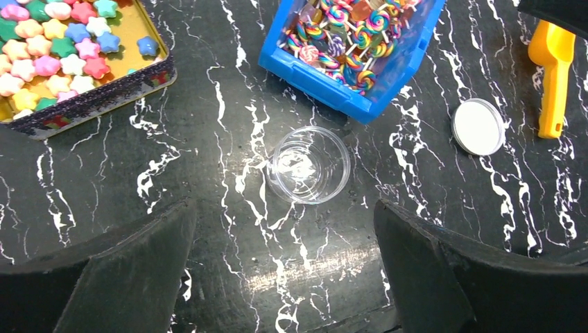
sensor-to-pink star sweet at (89, 48) distance: 32.4 centimeters.
gripper tip distance to the white round lid at (476, 124): 41.1 centimeters.
sideways alignment to the pink star sweet at (89, 48): 21.6 centimeters left.
